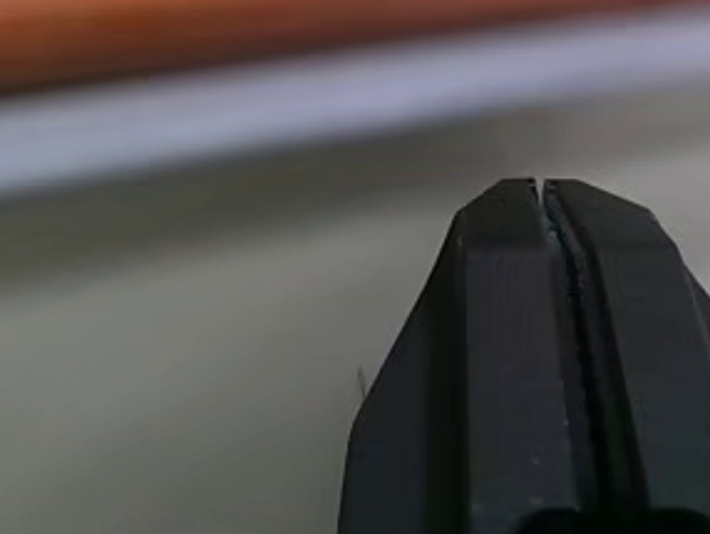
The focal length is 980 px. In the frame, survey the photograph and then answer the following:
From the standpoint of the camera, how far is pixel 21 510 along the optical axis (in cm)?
9.2

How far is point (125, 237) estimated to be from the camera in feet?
0.304

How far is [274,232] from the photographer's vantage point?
0.095m

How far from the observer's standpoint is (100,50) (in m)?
0.089

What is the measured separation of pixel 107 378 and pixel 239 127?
2.6 cm

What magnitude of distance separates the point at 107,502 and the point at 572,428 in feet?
0.157

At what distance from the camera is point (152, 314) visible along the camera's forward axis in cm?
9.4

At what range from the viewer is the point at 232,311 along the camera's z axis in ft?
0.314

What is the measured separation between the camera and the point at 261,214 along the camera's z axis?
95mm

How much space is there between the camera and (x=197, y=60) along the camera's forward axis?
0.304 ft

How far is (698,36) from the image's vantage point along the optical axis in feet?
0.371

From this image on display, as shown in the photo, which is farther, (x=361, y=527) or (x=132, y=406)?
(x=132, y=406)

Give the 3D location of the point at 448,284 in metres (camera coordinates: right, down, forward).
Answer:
(0.007, 0.001, 0.076)

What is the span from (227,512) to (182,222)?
0.089ft

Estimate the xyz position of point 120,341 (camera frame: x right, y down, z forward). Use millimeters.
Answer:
(-21, 7, 94)

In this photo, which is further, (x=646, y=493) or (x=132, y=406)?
(x=132, y=406)

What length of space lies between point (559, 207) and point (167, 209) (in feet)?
0.119

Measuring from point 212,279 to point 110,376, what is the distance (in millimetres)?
13

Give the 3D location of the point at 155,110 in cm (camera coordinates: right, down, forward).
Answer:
(-1.8, -1.5, 9.1)
